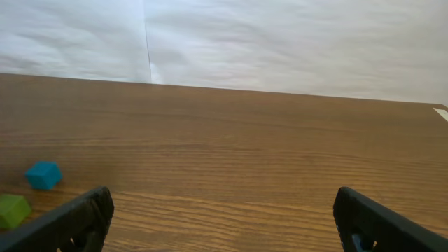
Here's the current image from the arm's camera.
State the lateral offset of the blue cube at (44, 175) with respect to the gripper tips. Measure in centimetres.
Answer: left: 24.1 cm
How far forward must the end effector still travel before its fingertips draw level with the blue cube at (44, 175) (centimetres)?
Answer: around 15.9 cm
